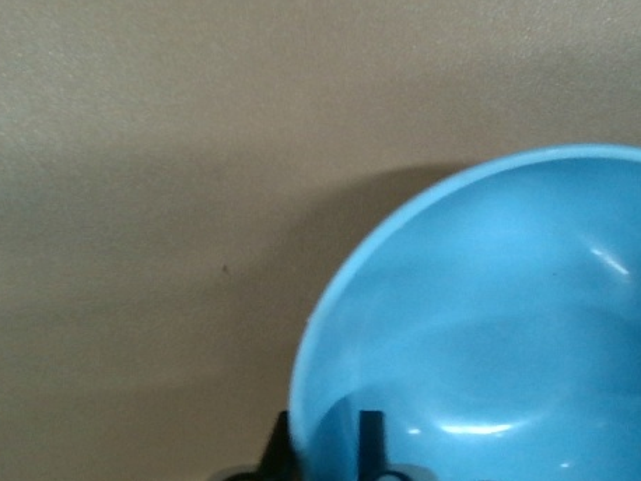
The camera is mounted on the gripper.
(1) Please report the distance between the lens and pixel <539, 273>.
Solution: Approximately 16.2 centimetres
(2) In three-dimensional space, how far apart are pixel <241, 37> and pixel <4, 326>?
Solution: Approximately 12.2 centimetres
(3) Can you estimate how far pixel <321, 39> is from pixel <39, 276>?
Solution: Approximately 11.7 centimetres
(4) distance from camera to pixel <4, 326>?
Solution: Approximately 18.7 centimetres
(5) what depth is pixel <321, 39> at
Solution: Approximately 16.2 centimetres
